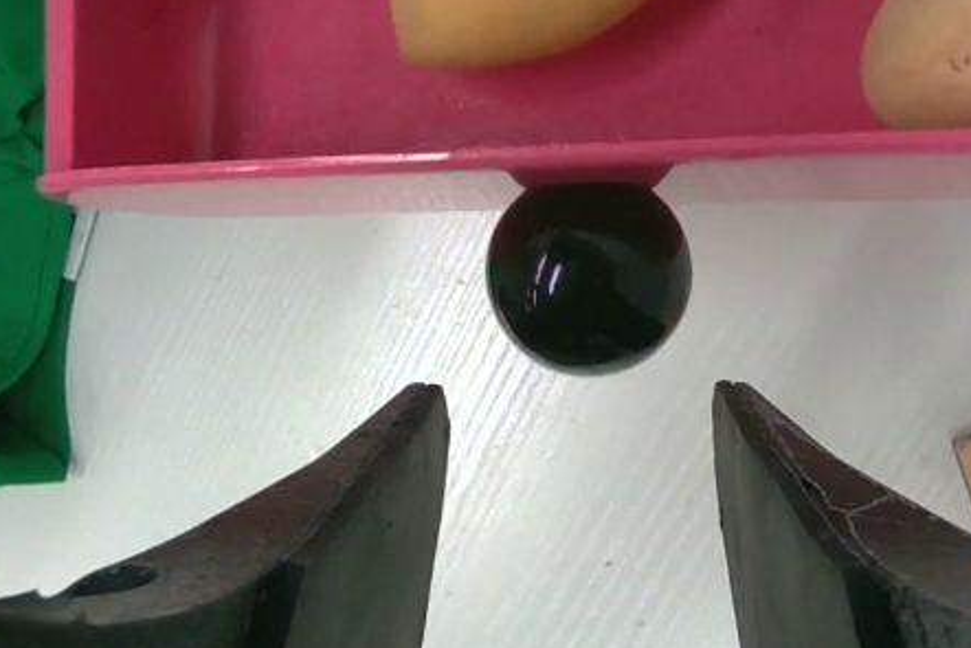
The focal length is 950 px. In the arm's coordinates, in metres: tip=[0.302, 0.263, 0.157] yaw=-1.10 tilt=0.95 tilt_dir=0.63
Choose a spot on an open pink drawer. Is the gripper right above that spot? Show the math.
Open pink drawer: pixel (646, 170)
Spot straight below the gripper: (680, 370)
Gap right in the image ≈ 0.015 m (measured parallel to the ground, though from here the point appears left of the landing spot)
Gap up in the image ≈ 0.033 m
Image right, in the arm's axes = (cos(yaw), sin(yaw)) = (cos(-1.10), sin(-1.10)) = (0.454, -0.891)
Image up, in the arm's axes = (-sin(yaw), cos(yaw)) = (0.891, 0.454)
Move = gap right × image right + gap up × image up = 0.015 × (0.454, -0.891) + 0.033 × (0.891, 0.454) = (0.036, 0.002) m
Goal = tip + move = (0.302, 0.263) + (0.036, 0.002) = (0.338, 0.265) m
Length of the move = √(0.036² + 0.002²) = 0.036 m
Lined up (within 0.02 m)? 0.036 ≥ 0.02, so no
